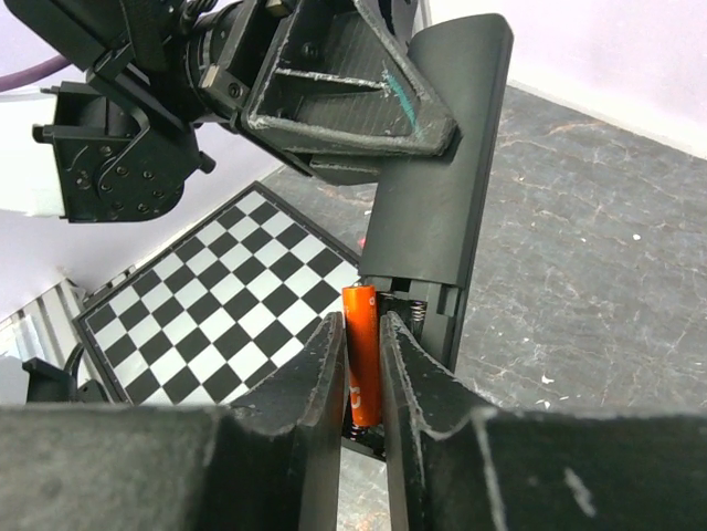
Query: Camera-wise, the remote control seen at 443,188 or the point at 541,284, which is closer?
a) the point at 541,284 b) the remote control seen at 443,188
Result: b
Query: What is the depth value of the point at 55,65?
a) 0.186m b) 0.278m
Result: b
Query: Between the point at 436,118 and the point at 610,145, what's closest to the camera?
a) the point at 436,118 b) the point at 610,145
Result: a
Query: Please tell me whether the orange battery seen at 360,343 or the point at 25,356 is farther from the camera.
a) the point at 25,356 b) the orange battery seen at 360,343
Result: a
Query: What's the z-distance of the point at 650,375 from the camera?
a) 0.427m b) 0.241m
Result: a
Query: Range to the point at 634,30?
a) 0.563m b) 0.260m c) 0.055m d) 0.120m
Result: a
Query: How far apart are the point at 541,284 and the point at 25,356 in real space, point to point?
a) 0.661m b) 0.436m
Result: a
Query: In the actual world, the point at 650,375 is how far from the orange battery seen at 360,343?
a) 0.402m b) 0.097m c) 0.198m
Result: a
